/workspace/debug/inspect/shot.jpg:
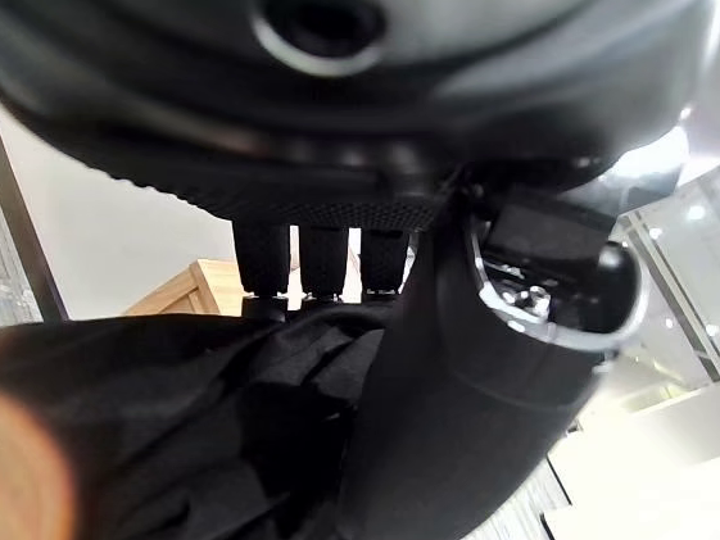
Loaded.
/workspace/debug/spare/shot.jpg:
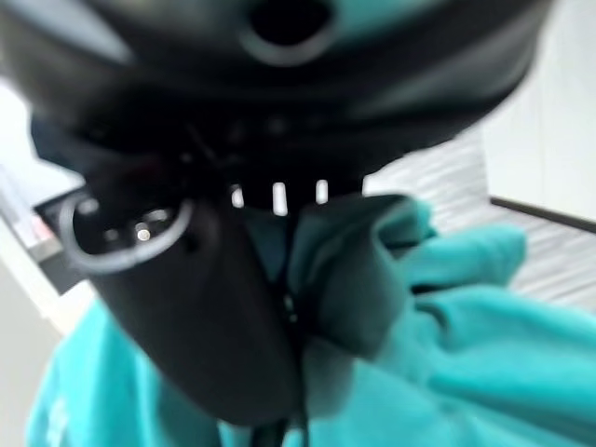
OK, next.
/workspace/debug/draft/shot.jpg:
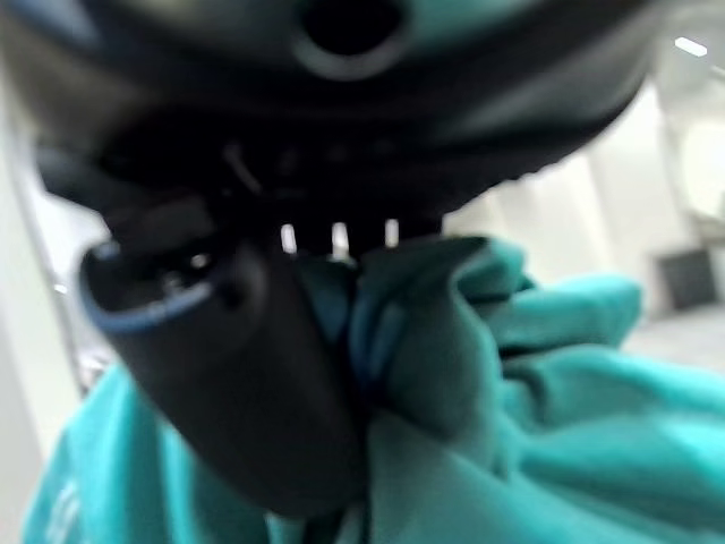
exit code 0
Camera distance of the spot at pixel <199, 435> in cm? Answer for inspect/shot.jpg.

Approximately 10.1 centimeters

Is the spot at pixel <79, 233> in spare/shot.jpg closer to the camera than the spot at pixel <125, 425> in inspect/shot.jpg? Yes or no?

Yes

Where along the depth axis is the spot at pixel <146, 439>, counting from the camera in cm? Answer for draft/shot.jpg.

Approximately 8.1 centimeters

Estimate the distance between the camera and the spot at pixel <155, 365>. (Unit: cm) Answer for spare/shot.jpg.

Approximately 6.4 centimeters

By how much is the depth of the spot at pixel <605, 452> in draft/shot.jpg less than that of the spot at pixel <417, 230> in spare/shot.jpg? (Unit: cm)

2.1 centimeters

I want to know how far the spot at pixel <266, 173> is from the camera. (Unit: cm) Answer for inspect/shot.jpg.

Approximately 6.8 centimeters

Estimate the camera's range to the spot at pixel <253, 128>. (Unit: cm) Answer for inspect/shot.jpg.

Approximately 6.0 centimeters

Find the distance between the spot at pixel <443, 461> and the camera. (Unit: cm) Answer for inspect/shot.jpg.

Approximately 7.9 centimeters

